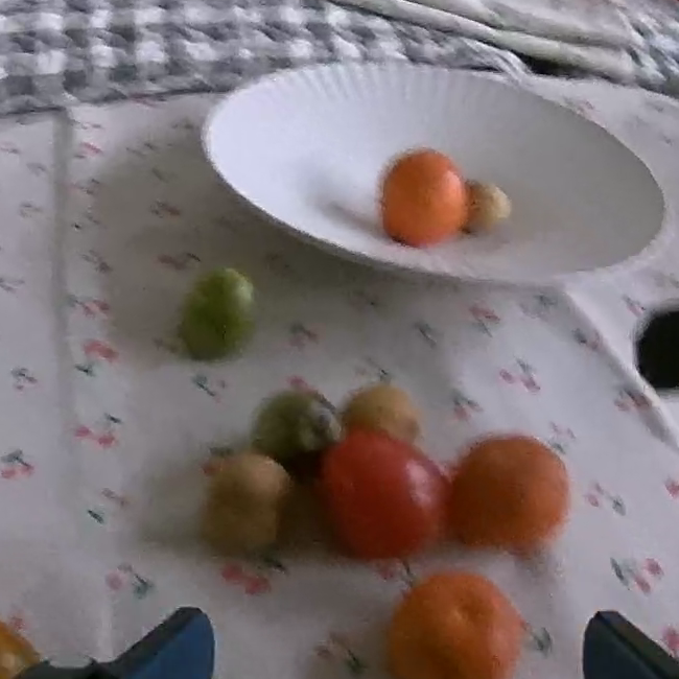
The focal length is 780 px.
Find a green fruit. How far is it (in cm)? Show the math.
Pixel: (214, 329)
Edge pixels: (215, 360), (218, 269)
Apparent size = sqrt((218 - 215)^2 + (360 - 269)^2) = 91 px
Real size: about 3.3 cm
Depth = focal length * real size / apparent size = 780 * 3.3 / 91 = 28.3 cm
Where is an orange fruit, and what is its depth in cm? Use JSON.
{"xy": [452, 635], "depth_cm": 18.9}
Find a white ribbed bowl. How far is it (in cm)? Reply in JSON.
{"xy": [307, 140], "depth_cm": 36.6}
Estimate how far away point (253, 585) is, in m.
0.216
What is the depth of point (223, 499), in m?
0.215
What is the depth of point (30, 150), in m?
0.364
